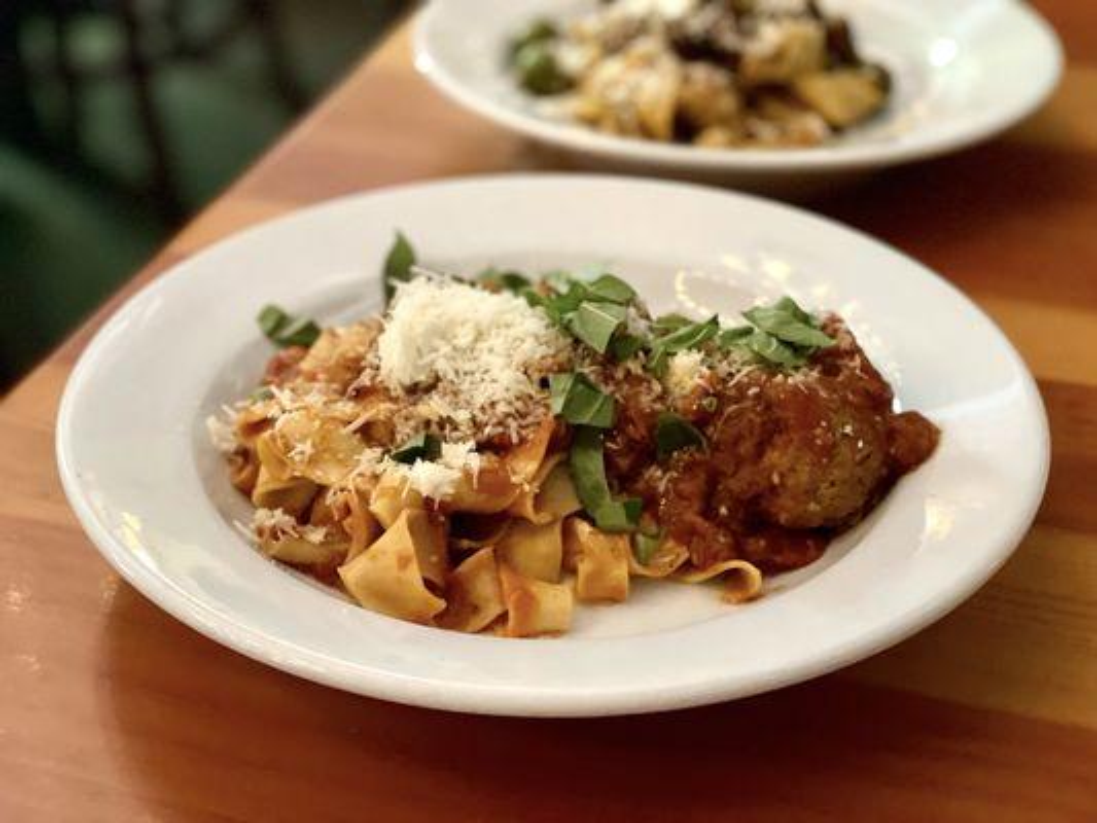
Q1. Now find how far pixel x=499, y=591 is from the shredded cheese located at x=466, y=354.
A1. 3.0 in

Q2. From the meatball located at x=789, y=459, how far is pixel x=282, y=371?
A2. 6.5 in

Q3. How far back from the lens is the meatball?
A3. 24.1 in

Q4. pixel x=282, y=371 further from lens than pixel x=233, y=682
(Y/N)
A4. Y

Q5. Between pixel x=233, y=682 and pixel x=593, y=412, what's the distance?
A5. 4.9 in

Q6. Work out how far the shredded cheese located at x=466, y=354 is from the camera's viewpoint.
A6. 25.1 in

